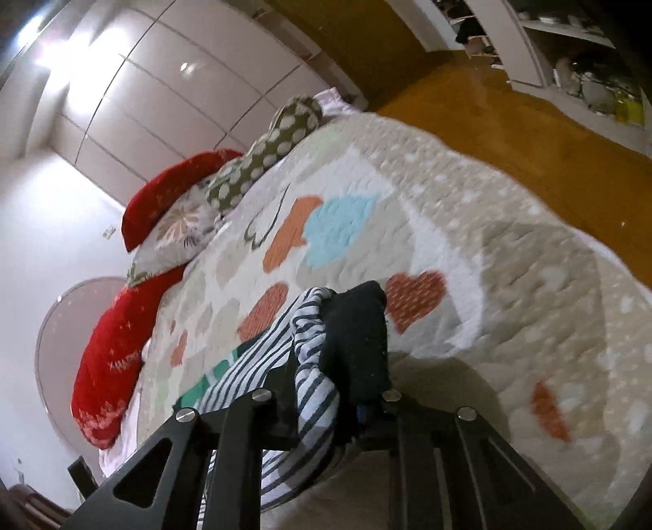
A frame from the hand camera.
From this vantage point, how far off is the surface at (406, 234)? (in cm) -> 18.5 centimetres
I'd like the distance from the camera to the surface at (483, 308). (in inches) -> 4.7 inches
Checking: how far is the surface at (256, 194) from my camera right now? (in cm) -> 57.8 centimetres
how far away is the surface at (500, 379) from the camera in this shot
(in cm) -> 9.4 centimetres
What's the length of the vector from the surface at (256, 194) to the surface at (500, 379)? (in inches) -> 23.7 inches
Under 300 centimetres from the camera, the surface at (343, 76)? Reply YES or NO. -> YES
